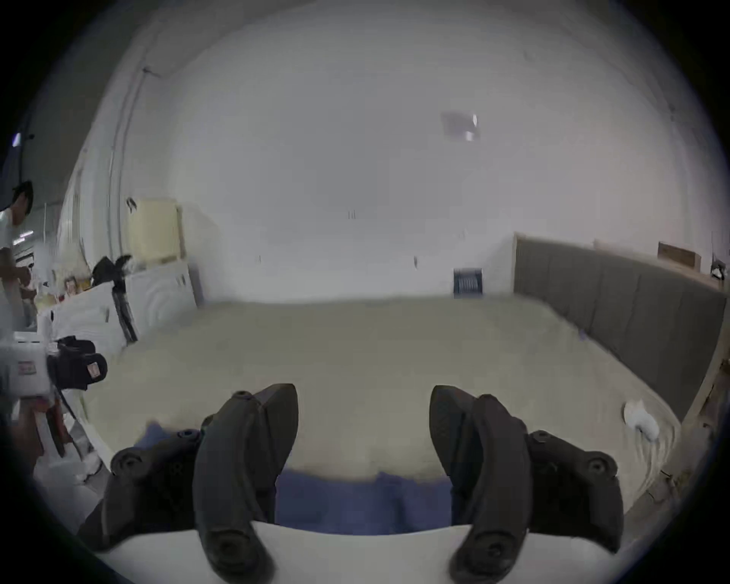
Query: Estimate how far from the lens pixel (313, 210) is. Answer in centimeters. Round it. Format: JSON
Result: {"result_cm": 116}
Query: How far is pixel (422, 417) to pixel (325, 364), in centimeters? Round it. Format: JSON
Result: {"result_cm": 31}
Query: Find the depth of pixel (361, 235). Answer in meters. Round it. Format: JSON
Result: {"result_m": 1.17}
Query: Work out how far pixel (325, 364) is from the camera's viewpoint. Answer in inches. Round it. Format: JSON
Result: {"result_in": 23}
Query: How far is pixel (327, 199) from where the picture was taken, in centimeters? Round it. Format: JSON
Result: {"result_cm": 114}
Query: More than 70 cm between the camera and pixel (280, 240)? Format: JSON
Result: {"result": true}
